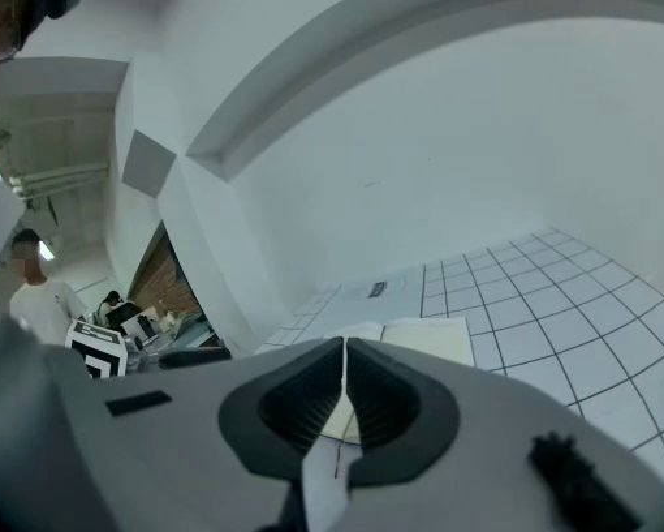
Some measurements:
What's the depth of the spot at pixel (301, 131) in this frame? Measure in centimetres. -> 54.5 cm
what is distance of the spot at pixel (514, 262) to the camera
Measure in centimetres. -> 33.5 cm
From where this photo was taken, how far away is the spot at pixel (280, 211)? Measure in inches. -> 28.0 in
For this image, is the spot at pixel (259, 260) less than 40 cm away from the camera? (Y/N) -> N
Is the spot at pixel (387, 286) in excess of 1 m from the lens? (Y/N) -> N
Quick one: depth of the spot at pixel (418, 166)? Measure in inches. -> 17.9 in
